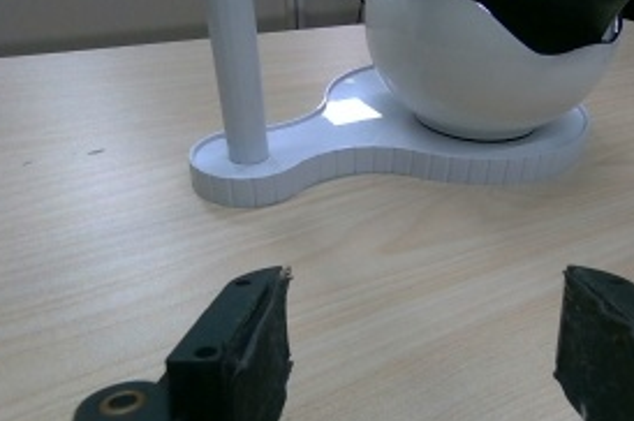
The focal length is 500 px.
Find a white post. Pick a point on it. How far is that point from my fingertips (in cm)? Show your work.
Where the fingertips would meet: at (426, 299), depth: about 11.4 cm
White post: at (232, 26), depth: about 21.1 cm
Ahead = object depth - fingertip depth = 21.1 - 11.4 = 9.7 cm
Right of the fingertips: about -7.3 cm
Down from the fingertips: about -10.9 cm
Distance = sqrt(ahead^2 + right^2 + down^2) = sqrt(9.7^2 + (-7.3)^2 + (-10.9)^2) = 16.3 cm
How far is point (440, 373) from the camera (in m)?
0.17
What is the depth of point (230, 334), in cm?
7.5
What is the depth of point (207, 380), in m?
0.07
